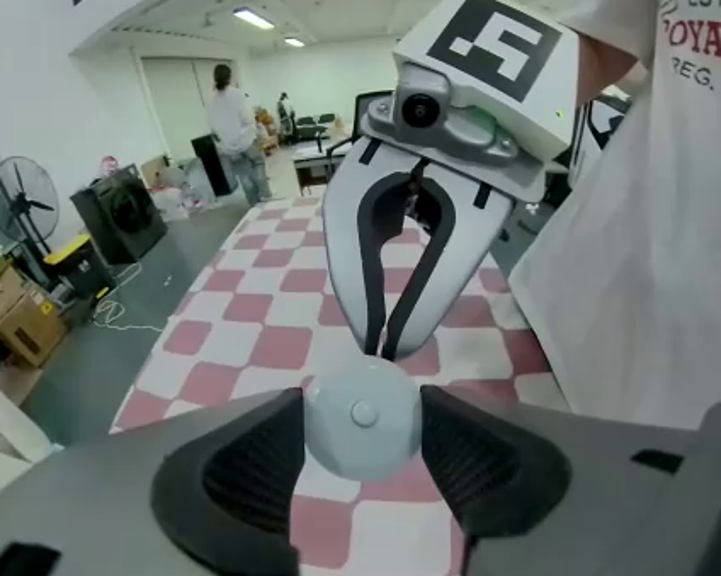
What distance separates the point at [150, 384] from the camera, in cm? Format: JSON
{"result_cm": 31.5}
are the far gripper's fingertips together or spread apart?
The tips are together, or very nearly so.
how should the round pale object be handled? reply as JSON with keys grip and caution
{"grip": "hold it by its sides between both jaws", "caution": "squeeze gently and avoid pressing the raised center"}
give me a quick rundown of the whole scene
Two grippers meet over a table with a pink and white checkered cover, and the near one holds a round, pale disc-like object with a button-like center. Someone in a white top stands close on the right. Behind is a bright room with a floor fan, boxes, a large black speaker-like unit and people in the background.
What's the depth of the tape measure @ [361, 417] in this frame, in cm? Format: JSON
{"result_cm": 9.1}
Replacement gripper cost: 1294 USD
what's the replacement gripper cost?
1294 USD
